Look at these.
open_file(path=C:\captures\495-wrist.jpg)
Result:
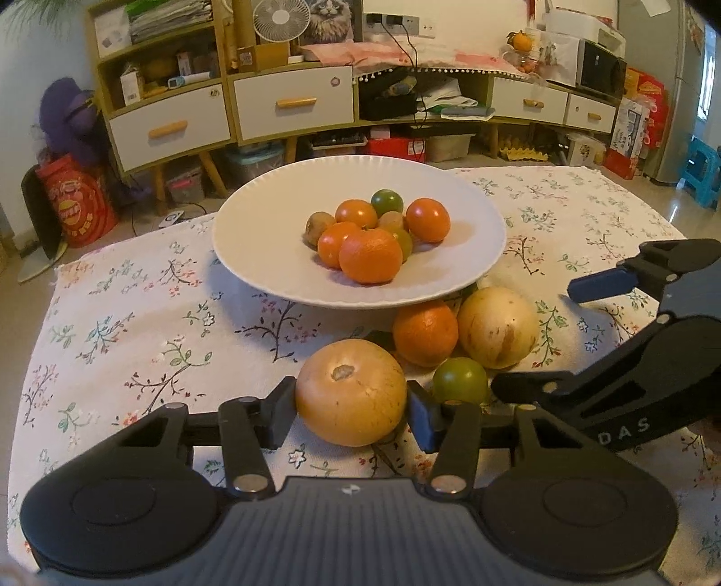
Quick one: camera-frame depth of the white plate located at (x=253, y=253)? 21.4 centimetres.
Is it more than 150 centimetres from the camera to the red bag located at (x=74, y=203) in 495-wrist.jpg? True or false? False.
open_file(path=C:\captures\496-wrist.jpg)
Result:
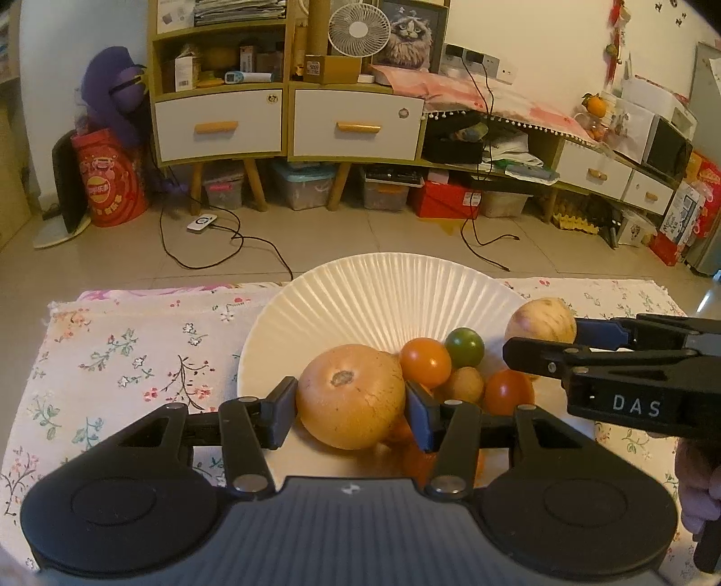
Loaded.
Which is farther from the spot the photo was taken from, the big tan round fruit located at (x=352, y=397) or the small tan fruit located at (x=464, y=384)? The small tan fruit.
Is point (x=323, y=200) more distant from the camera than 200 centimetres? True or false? False.
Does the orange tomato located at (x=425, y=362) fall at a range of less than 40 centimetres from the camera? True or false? True.
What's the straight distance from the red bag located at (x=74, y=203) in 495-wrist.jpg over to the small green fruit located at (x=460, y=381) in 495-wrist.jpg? 123.6 centimetres.
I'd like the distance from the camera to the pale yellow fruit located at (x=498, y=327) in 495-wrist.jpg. 16.5 centimetres.
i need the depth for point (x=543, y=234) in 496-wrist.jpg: 109.9 centimetres.
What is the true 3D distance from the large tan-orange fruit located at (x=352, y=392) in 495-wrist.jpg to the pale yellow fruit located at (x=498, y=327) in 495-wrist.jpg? 8.9 centimetres.
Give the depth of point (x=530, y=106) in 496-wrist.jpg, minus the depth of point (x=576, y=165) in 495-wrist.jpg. -40.7 centimetres.
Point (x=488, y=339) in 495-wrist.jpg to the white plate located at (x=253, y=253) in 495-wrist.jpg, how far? 15.5 centimetres.
